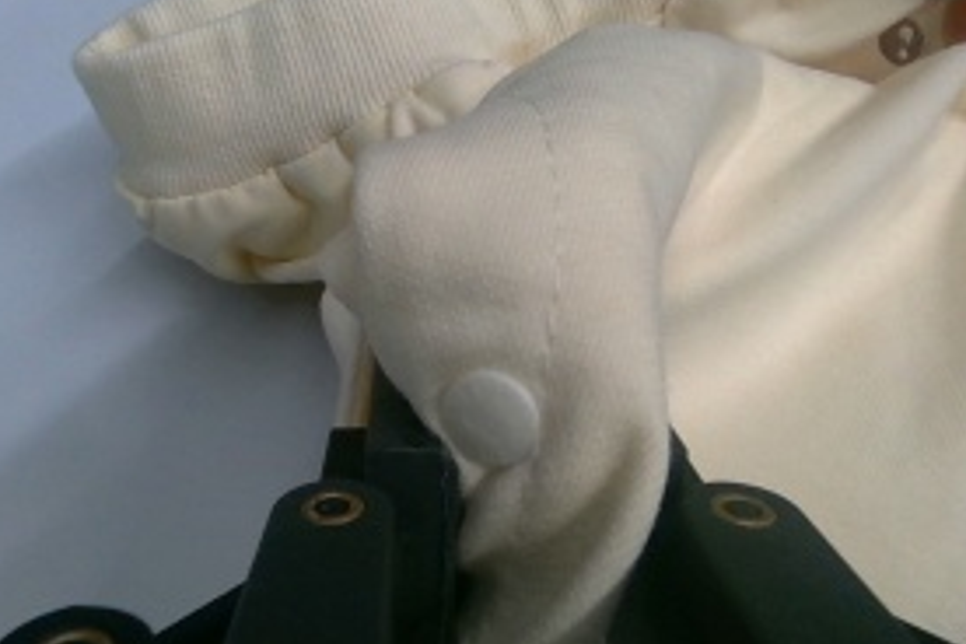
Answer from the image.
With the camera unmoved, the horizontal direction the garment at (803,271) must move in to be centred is left.
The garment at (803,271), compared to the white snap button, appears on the right side in the image.
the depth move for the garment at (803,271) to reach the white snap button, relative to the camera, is closer
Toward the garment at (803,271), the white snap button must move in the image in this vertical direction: up.
